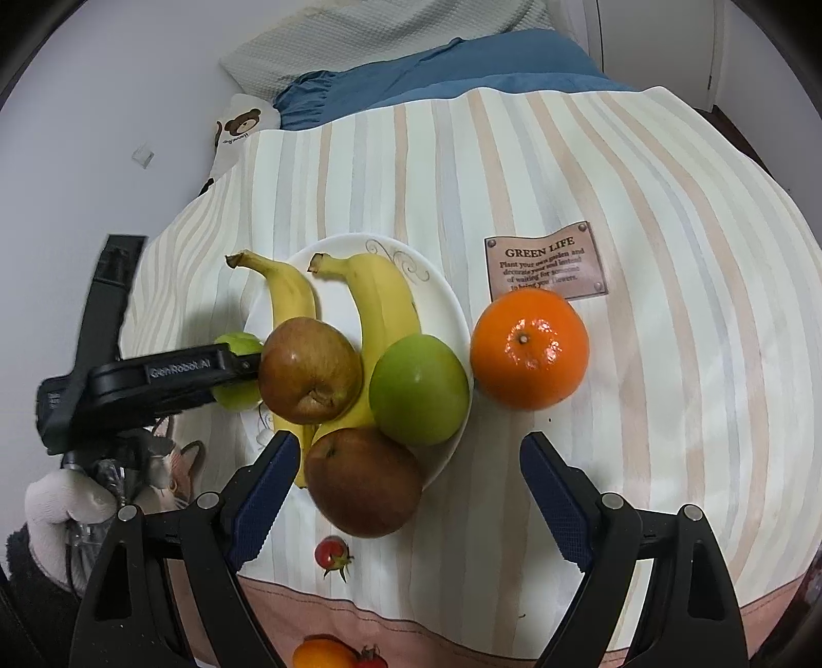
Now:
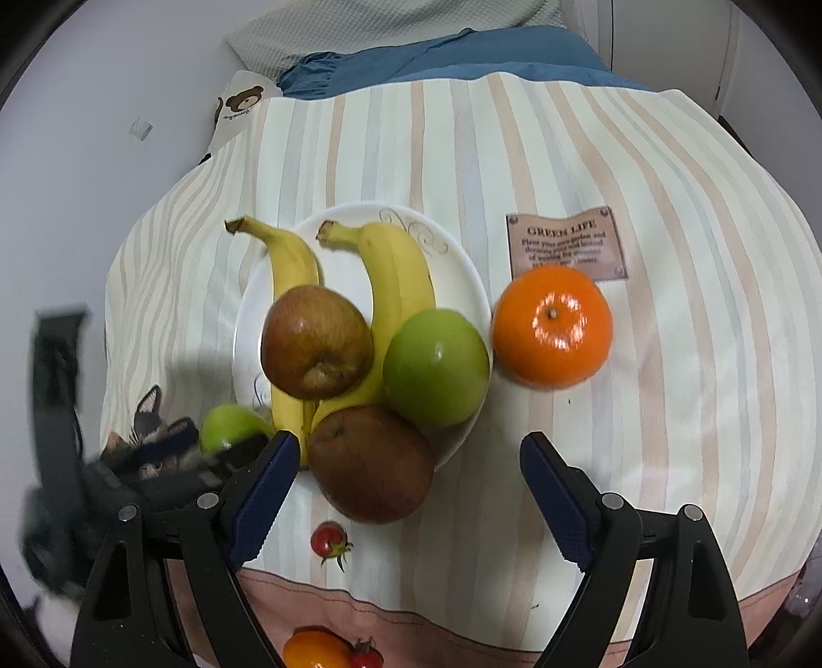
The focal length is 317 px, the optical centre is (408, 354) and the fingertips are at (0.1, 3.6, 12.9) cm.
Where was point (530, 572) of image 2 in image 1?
[515, 583]
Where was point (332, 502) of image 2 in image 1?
[327, 517]
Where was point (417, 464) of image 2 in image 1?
[405, 481]
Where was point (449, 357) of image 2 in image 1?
[429, 380]
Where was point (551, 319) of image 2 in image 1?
[522, 344]
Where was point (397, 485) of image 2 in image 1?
[386, 501]
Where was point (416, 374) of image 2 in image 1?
[399, 397]
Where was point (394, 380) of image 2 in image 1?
[379, 403]
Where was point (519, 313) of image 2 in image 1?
[495, 337]
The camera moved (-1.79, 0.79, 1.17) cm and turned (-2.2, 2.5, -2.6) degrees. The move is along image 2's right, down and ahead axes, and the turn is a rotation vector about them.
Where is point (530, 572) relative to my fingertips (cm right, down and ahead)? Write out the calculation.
Same point in image 1: (515, 583)
Lens distortion: too large to triangulate
Estimated depth ≈ 14.0 cm
Right of the camera ≈ 7.0 cm
Down from the camera ≈ 12.5 cm
Offset = (right, down, depth) - fingertips = (7.0, 12.5, 14.0) - (0.1, 3.6, 12.9) = (6.9, 8.9, 1.1) cm
Would closing now pinch that exact spot? no
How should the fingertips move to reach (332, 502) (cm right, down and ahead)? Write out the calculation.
Same point in image 1: (327, 517)
Lens distortion: too large to triangulate
Estimated depth ≈ 15.4 cm
Right of the camera ≈ -4.1 cm
Down from the camera ≈ 8.0 cm
Offset = (right, down, depth) - fingertips = (-4.1, 8.0, 15.4) - (0.1, 3.6, 12.9) = (-4.2, 4.4, 2.5) cm
Would closing now pinch that exact spot? no
